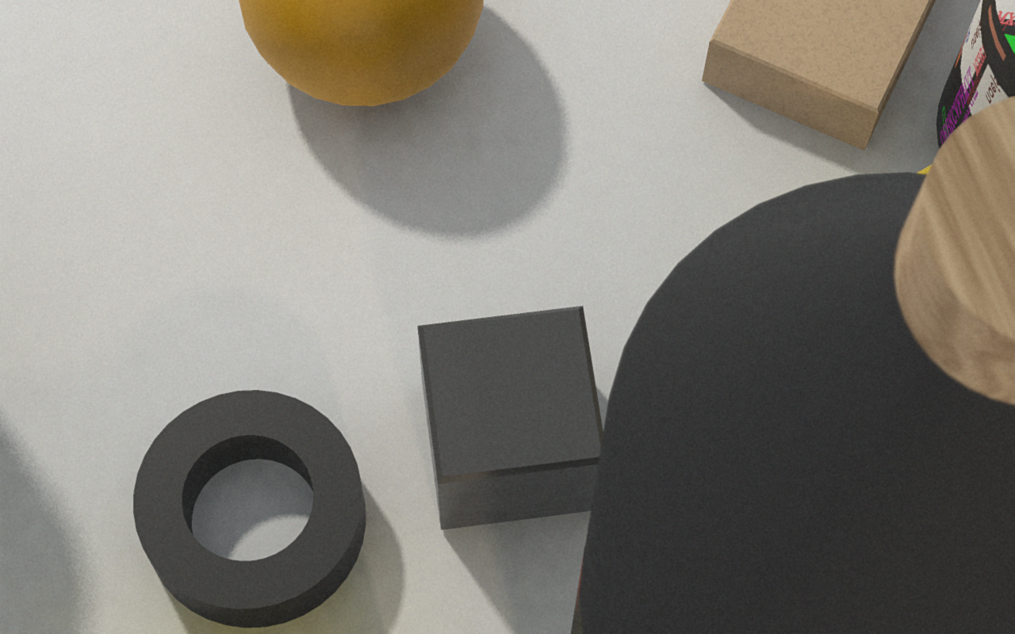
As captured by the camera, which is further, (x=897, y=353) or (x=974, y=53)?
(x=974, y=53)

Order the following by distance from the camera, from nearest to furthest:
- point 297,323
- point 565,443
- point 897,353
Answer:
1. point 897,353
2. point 565,443
3. point 297,323

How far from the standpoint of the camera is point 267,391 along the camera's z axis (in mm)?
520

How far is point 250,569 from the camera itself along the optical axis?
1.648 ft

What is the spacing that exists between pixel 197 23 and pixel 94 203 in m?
0.060

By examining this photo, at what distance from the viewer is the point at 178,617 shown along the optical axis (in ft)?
1.697

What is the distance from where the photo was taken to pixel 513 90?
57.4 centimetres

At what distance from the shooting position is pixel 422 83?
545 mm

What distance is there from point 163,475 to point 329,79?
10.9 centimetres

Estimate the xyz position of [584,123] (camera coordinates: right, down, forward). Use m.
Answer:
(0.021, -0.053, 0.570)

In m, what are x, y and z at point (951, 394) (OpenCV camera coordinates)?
(0.049, 0.009, 0.230)

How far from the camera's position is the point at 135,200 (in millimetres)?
560

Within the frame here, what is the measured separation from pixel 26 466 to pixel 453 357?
117mm

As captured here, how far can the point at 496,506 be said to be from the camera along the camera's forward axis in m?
0.513

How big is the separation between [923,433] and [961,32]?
1.197 ft

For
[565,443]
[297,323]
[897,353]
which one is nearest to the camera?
[897,353]

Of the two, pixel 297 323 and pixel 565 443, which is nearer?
pixel 565 443

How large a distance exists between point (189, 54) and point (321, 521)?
0.482ft

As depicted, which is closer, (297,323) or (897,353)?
(897,353)

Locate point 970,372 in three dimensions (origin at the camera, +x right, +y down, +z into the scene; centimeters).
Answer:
(5.0, 0.6, 22.4)

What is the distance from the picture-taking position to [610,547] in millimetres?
295

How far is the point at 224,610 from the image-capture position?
0.502 metres

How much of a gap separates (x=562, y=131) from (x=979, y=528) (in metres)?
0.336
